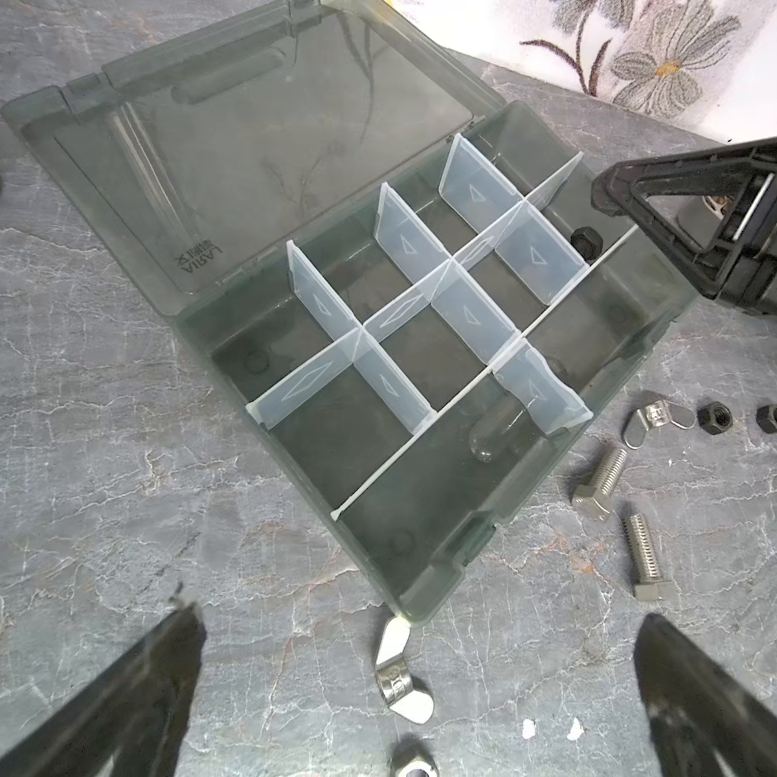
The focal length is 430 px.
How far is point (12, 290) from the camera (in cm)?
26.4
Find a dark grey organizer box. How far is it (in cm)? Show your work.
Location: (319, 192)
Edge pixels: (208, 368), (532, 111)
Apparent size = sqrt((532 - 208)**2 + (368 - 111)**2) = 414 px
Real size ~ 29.9 cm
Distance = focal length * real size / apparent size = 430 * 29.9 / 414 = 31.1 cm
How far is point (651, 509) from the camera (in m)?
0.309
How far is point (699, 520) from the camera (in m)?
0.314
